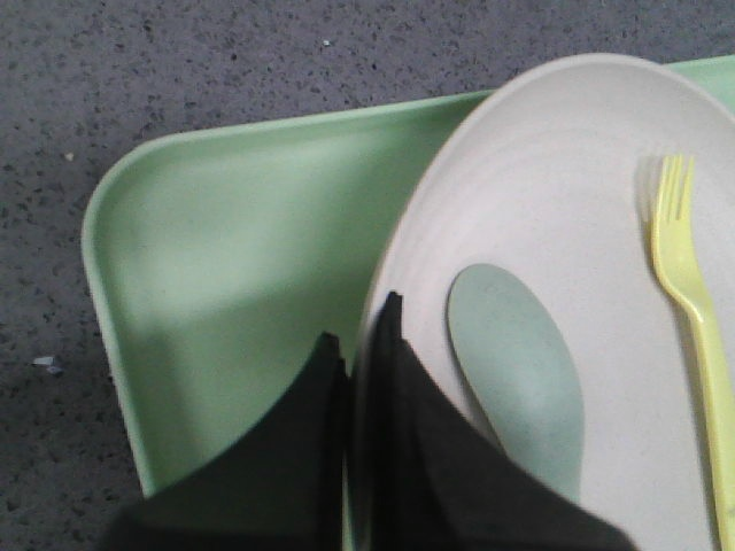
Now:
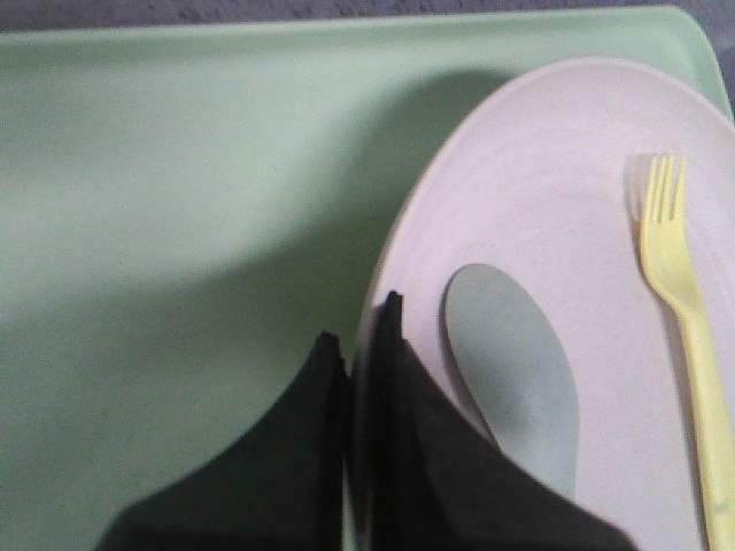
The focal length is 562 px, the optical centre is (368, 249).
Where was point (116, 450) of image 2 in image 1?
hidden
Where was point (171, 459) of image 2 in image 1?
hidden
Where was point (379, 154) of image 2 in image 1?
hidden
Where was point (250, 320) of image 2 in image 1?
hidden
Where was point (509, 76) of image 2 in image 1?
hidden
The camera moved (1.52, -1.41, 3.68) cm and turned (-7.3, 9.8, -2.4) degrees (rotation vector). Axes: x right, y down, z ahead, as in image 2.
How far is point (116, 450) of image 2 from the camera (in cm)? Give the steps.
In image 1: hidden, so can't triangulate
Depth by eye ~ 14.3 cm
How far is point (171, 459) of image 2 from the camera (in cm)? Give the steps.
In image 1: hidden, so can't triangulate
Depth by eye ~ 14.9 cm
